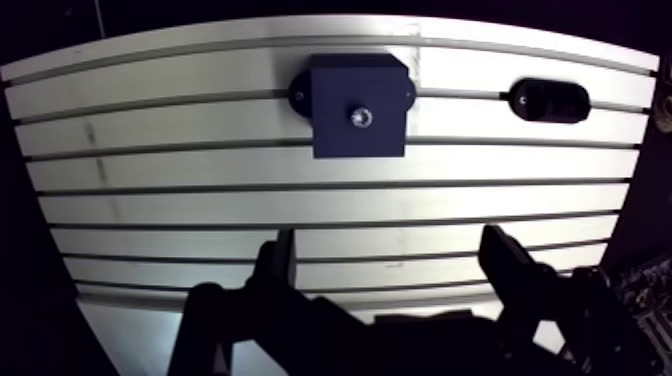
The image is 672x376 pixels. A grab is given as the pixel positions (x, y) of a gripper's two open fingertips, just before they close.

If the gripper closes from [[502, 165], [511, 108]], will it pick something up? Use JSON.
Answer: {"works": false, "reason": "slips"}

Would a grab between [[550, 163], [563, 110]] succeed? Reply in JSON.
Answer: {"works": false, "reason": "finger_hits_object"}

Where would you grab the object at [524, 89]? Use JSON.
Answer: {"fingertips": [[547, 128], [555, 75]]}

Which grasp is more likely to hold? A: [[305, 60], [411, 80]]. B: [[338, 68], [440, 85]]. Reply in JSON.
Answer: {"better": "A", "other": "finger_hits_object"}

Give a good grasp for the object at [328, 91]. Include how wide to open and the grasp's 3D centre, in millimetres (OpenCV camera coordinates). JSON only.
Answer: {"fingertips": [[302, 104], [410, 105]], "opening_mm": 90, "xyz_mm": [29, -72, 310]}

